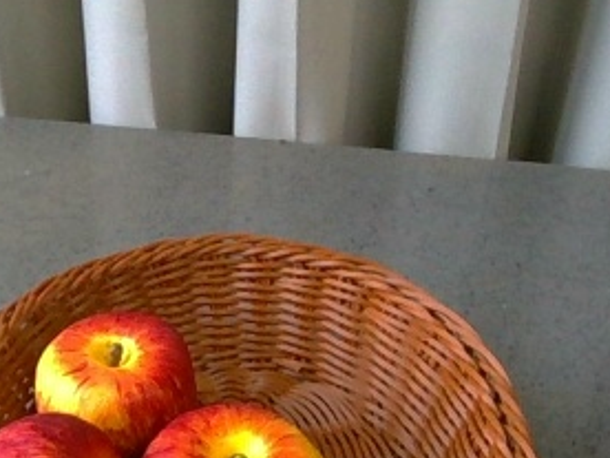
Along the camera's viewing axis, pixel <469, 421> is 36.7 cm out.
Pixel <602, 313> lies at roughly 54.3 cm from the camera.
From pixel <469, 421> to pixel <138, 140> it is 41.4 cm.
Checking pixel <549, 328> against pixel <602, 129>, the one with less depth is pixel <549, 328>.
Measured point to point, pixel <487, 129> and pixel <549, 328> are 21.4 cm apart.
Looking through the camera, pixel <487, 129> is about 69.4 cm away.
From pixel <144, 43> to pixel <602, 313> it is 37.6 cm.
